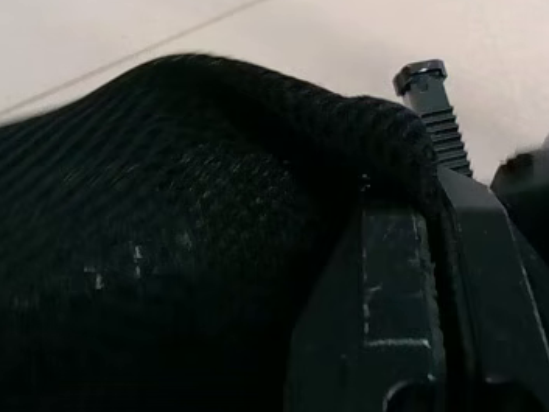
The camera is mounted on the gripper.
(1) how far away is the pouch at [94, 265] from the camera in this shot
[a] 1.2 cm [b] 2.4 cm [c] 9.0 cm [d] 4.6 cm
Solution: c
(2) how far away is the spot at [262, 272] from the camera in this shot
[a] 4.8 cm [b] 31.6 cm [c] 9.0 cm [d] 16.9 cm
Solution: c
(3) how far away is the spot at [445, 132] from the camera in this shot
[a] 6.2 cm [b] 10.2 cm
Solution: b
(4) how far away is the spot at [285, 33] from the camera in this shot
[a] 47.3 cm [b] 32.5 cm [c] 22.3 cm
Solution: b
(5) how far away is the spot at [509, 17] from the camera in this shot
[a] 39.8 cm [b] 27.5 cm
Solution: a
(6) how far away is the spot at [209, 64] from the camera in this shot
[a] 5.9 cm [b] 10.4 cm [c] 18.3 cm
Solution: b
